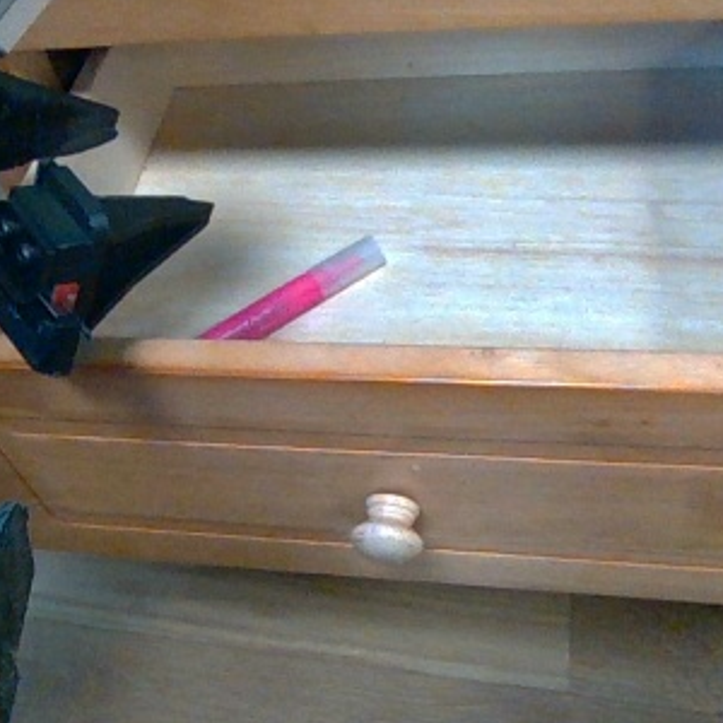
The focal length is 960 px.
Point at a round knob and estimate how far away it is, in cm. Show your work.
Position in the image: (386, 541)
Endpoints: (388, 495), (388, 562)
Span in pixels = 562 - 495 = 67 px
Real span: about 2.4 cm
Distance from the camera = focal length * real span / span in pixels = 960 * 2.4 / 67 = 34.4 cm
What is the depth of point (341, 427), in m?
0.303
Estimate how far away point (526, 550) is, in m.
0.349
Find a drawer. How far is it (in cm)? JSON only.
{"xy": [680, 194], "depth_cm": 44.3}
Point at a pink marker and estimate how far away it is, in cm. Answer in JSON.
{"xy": [360, 259], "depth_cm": 44.8}
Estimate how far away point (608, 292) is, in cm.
41.5
